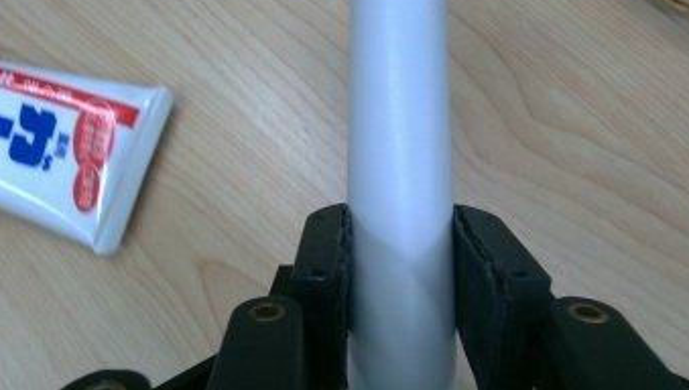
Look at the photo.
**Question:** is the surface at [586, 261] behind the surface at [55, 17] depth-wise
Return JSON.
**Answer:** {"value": false}

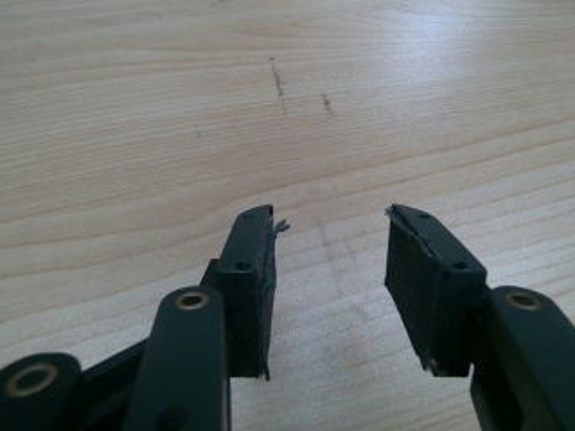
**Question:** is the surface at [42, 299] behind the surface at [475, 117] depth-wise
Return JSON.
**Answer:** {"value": false}

